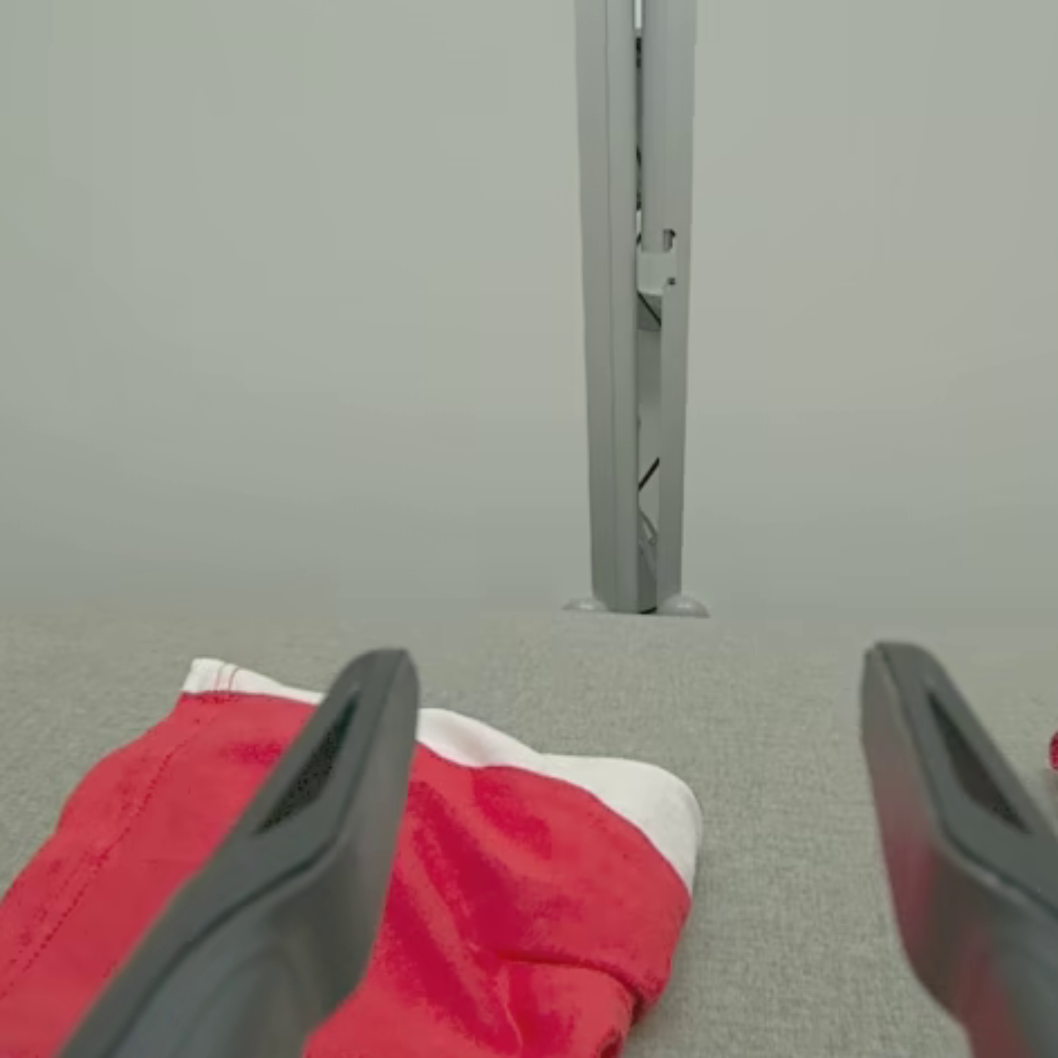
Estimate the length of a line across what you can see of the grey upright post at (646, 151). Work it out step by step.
Physical size ≈ 7.2 cm
Edges: (579, 151), (693, 151)
Apparent size = 693 − 579 = 114 px
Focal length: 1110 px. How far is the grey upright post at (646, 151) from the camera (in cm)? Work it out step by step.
Distance from the camera = focal length × physical size / apparent size = 1110 × 7.2 / 114 = 70.1 cm
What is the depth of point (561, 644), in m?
0.465
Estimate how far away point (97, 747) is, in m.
0.387
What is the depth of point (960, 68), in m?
0.657
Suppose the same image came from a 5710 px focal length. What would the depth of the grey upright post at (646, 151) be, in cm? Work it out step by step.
Distance from the camera = focal length × physical size / apparent size = 5710 × 7.2 / 114 = 360.6 cm
